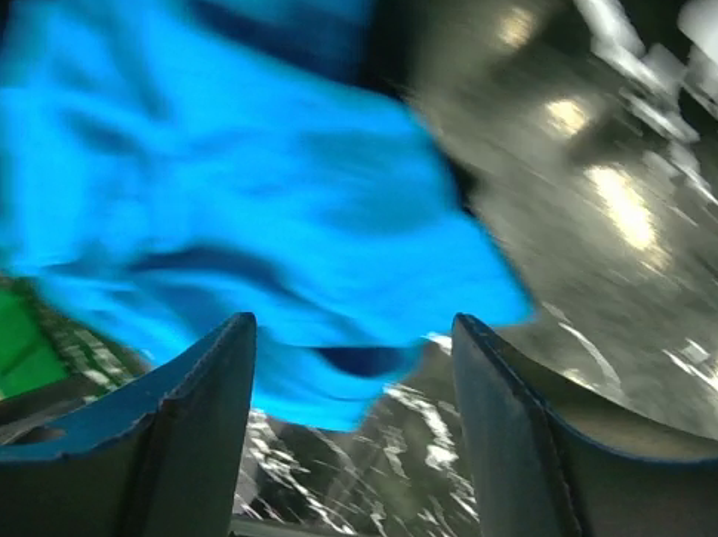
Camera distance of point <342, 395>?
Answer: ~0.249 m
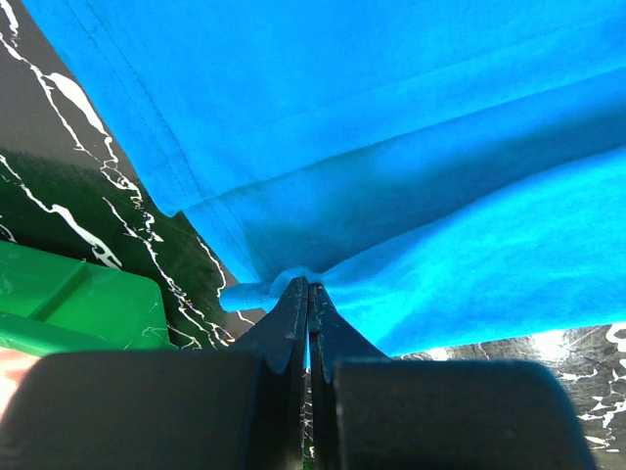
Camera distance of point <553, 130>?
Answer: ~0.122 m
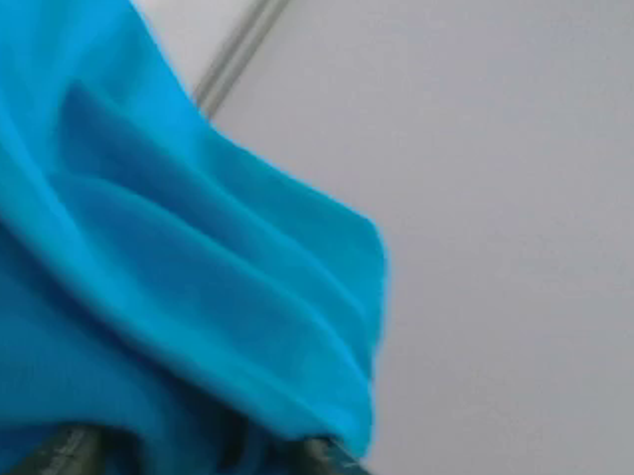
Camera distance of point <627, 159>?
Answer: ~0.836 m
